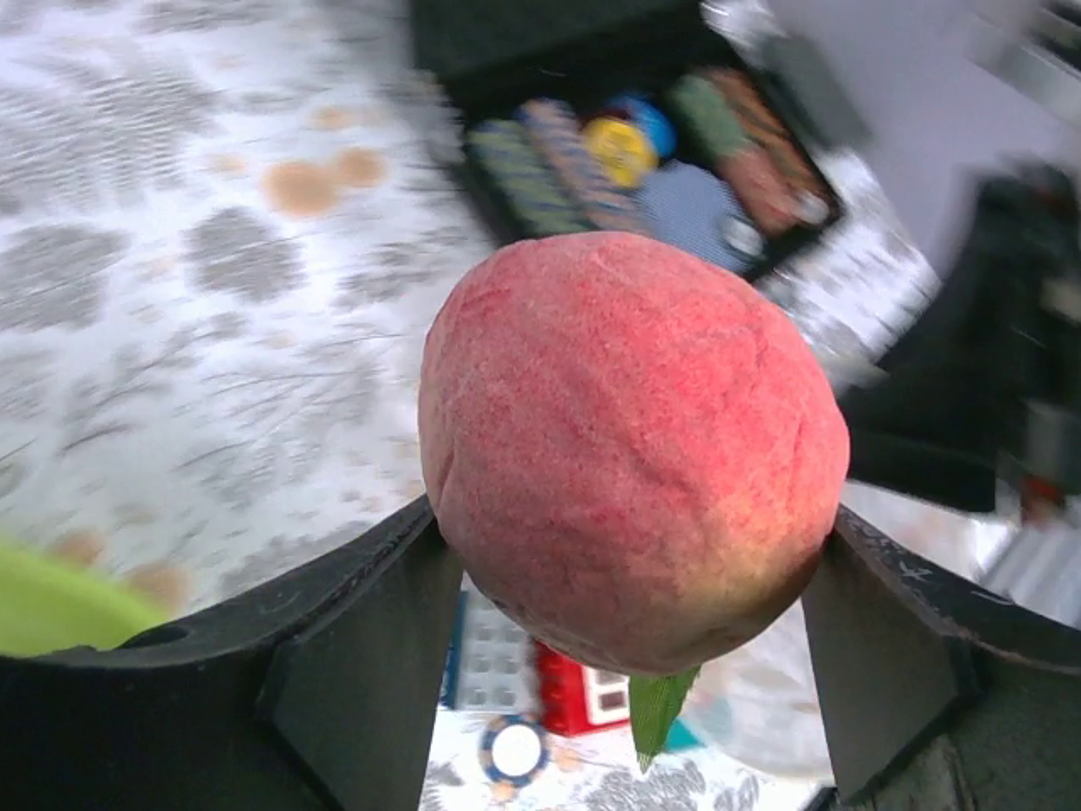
**What width must the gripper clear to close on the round red toy fruit at column 634, row 435 (cm)? Just the number.**
6.9

**What is the depth value of the round red toy fruit at column 634, row 435 (cm)? Just the number.**
10.1

